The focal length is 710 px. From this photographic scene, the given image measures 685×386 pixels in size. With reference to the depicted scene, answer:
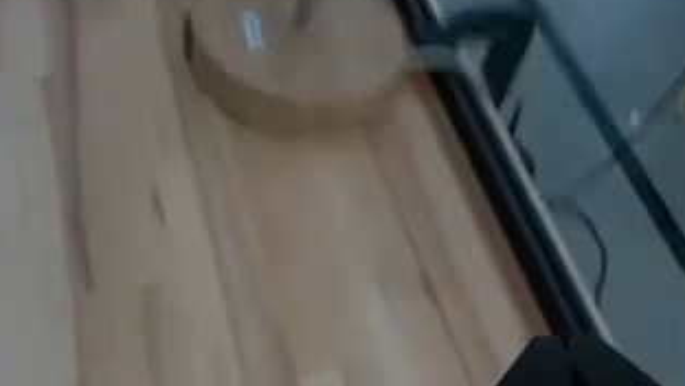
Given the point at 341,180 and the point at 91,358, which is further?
the point at 341,180

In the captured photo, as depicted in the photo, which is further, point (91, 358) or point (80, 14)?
point (80, 14)

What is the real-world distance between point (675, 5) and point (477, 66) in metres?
2.25

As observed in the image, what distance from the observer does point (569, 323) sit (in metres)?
0.41

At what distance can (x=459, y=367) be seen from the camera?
0.39 m

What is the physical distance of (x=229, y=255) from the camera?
1.350ft

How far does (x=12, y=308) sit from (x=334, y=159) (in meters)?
0.20

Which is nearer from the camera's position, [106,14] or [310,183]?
[310,183]

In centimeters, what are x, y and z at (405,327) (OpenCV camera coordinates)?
(3.6, 7.6, 40.3)

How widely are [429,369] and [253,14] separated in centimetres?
26.0

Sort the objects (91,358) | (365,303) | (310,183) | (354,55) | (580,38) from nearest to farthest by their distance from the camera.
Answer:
(91,358) < (365,303) < (310,183) < (354,55) < (580,38)

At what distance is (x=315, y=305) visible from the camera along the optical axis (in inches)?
15.76

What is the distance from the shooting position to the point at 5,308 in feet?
1.21

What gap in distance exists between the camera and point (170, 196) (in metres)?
0.43

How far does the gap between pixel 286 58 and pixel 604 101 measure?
1704mm

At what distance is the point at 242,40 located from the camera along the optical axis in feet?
1.57

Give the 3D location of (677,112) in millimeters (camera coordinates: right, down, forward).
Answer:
(993, -245, 2020)

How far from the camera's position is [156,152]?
1.469ft

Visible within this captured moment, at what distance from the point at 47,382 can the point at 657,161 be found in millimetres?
1811

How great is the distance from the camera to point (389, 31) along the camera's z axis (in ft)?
1.69

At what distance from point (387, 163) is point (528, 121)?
145.3cm

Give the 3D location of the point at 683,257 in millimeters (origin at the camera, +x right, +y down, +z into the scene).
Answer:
(834, 155, 1642)

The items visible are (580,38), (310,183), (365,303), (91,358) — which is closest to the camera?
(91,358)
